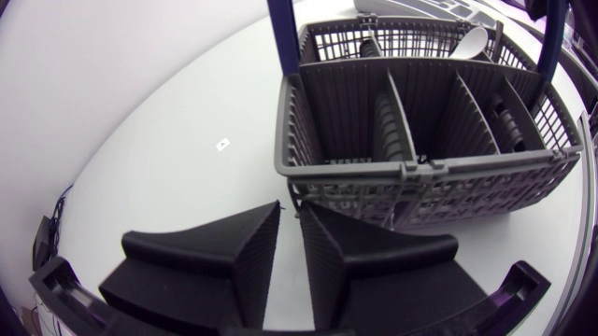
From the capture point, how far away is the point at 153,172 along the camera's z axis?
28.9 centimetres

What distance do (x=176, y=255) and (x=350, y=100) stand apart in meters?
0.134

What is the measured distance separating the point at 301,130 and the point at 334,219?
0.061m

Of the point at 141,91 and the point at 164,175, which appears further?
the point at 141,91

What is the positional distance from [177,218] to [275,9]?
0.245m

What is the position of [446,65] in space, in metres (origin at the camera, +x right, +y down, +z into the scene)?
(0.102, -0.057, 0.102)

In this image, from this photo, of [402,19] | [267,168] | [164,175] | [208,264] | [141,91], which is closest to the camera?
[208,264]

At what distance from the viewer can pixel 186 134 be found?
31.4 centimetres

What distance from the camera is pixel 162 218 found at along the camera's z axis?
0.232m

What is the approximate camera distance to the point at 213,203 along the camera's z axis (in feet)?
0.741

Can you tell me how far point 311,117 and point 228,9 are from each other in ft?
1.804

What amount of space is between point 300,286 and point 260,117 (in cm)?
21.4

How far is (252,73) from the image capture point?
0.363 m

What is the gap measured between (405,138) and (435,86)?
67 mm

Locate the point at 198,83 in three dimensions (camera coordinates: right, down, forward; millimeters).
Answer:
(-196, -148, 407)

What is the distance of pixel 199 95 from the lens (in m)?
0.374

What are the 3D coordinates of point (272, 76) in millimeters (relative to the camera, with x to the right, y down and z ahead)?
(-30, -128, 338)

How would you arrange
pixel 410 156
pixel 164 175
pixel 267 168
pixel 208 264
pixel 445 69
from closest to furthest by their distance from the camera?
pixel 208 264 → pixel 410 156 → pixel 445 69 → pixel 267 168 → pixel 164 175

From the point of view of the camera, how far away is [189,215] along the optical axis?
225mm

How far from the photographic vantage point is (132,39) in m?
0.367

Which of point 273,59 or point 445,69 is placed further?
point 273,59

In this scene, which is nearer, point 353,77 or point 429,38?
point 353,77

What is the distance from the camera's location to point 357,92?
133 millimetres
